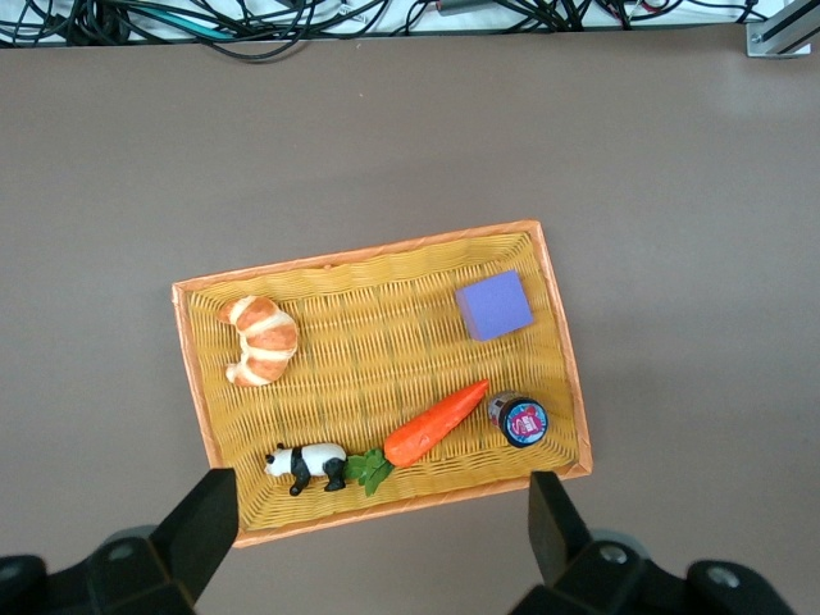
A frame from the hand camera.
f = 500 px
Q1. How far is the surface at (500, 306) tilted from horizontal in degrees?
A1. 1

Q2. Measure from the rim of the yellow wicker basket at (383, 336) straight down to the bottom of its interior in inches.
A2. 2.4

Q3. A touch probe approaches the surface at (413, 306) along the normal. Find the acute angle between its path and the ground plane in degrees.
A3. 90

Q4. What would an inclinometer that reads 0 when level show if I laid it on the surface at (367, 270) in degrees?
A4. 64

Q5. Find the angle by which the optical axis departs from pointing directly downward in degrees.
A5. 3

